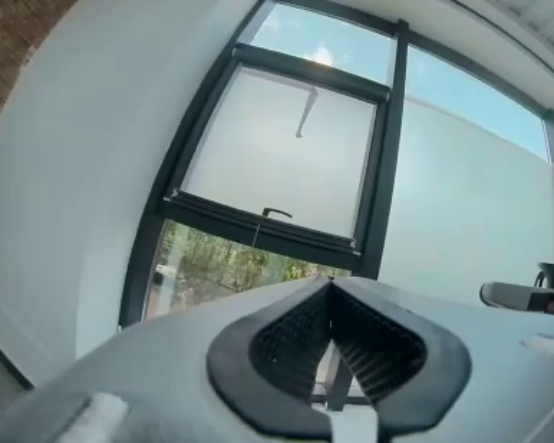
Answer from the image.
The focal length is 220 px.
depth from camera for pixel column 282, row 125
37.6 inches.
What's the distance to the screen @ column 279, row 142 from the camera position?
37.5 inches.
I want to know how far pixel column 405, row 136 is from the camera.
36.3 inches.
